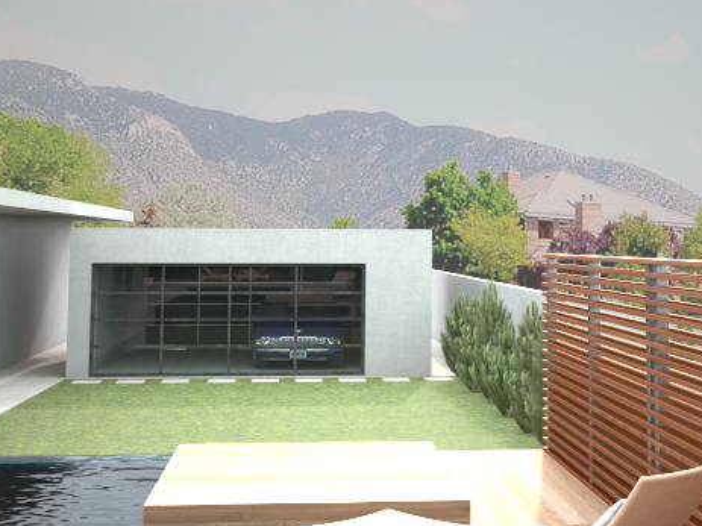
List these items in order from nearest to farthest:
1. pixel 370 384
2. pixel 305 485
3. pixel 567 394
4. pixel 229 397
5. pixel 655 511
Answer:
pixel 655 511, pixel 305 485, pixel 567 394, pixel 229 397, pixel 370 384

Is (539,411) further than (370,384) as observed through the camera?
No

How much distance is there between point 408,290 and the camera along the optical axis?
84.9 feet

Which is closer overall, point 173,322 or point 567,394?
point 567,394

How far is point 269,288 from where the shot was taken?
2592 centimetres

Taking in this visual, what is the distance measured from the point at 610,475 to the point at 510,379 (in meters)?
9.84

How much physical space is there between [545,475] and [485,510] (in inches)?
59.1

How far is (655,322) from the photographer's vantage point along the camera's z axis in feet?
27.6

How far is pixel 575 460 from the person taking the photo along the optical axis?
10.9m

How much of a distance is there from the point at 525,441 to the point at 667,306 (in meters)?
9.20

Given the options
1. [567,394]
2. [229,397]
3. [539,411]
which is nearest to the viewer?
[567,394]

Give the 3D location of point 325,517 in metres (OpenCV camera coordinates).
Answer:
(-0.15, 1.55, 8.51)

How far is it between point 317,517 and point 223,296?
17.5m

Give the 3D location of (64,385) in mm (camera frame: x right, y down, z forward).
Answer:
(-5008, 2112, 24418)

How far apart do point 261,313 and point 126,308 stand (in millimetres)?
2517

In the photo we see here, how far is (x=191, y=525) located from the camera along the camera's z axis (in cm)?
848

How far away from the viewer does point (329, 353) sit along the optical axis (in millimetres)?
25988

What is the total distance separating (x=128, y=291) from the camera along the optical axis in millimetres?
25786

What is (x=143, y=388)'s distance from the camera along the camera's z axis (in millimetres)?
23815

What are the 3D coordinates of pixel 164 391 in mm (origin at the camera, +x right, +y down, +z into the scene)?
(-3116, 2133, 23290)

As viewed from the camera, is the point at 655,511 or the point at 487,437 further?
the point at 487,437

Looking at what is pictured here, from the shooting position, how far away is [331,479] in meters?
9.32

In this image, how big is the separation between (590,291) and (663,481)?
13.9 ft
